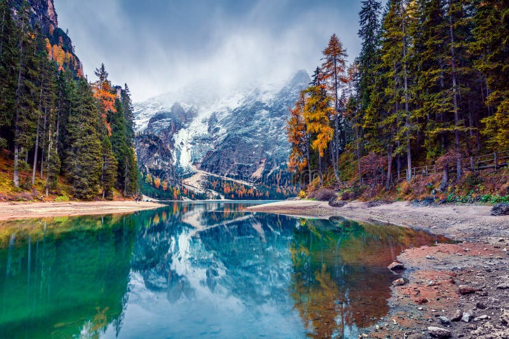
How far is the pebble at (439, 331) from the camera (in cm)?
410.5
